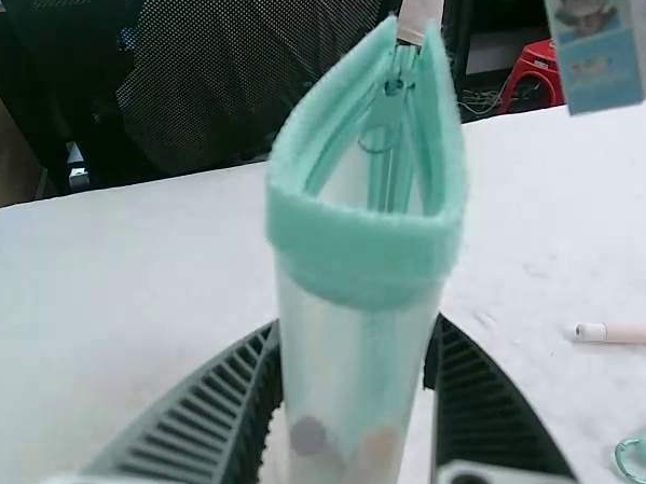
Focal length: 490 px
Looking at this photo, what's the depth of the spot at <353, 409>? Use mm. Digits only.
113

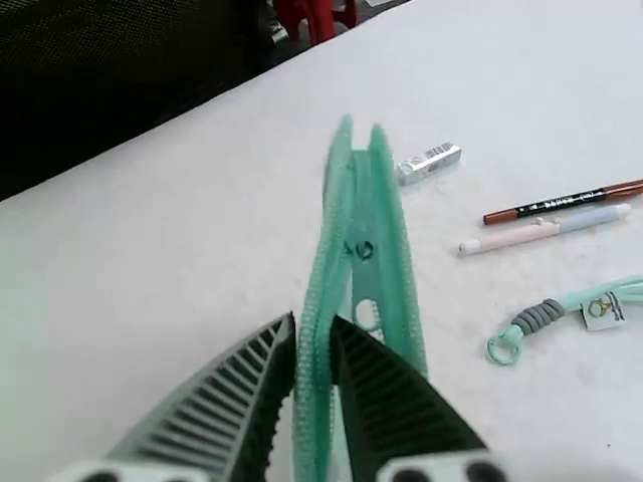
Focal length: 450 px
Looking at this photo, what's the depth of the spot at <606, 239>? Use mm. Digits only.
358

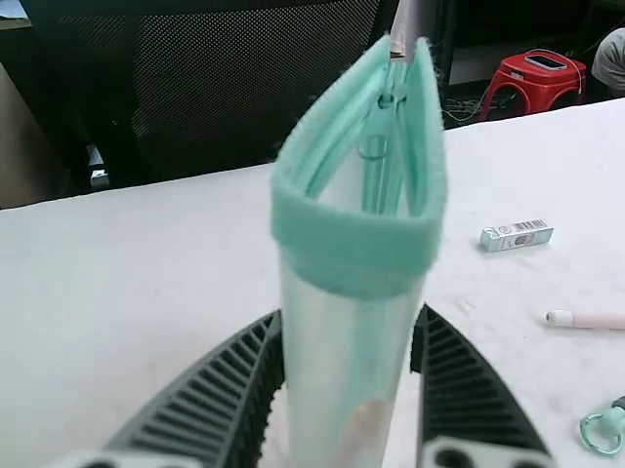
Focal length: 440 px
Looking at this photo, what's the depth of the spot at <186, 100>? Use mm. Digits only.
595

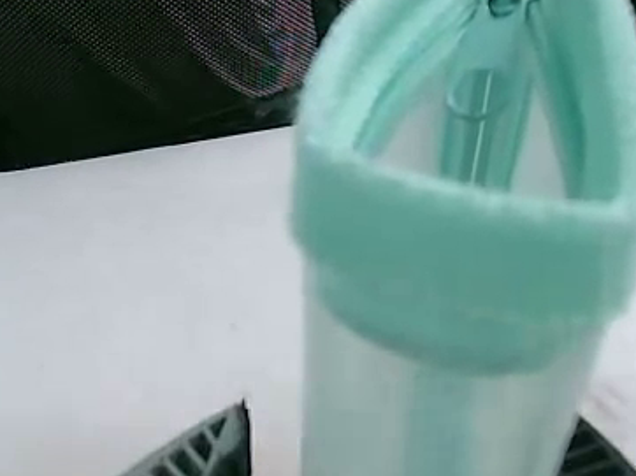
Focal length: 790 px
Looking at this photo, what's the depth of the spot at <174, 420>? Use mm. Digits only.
318

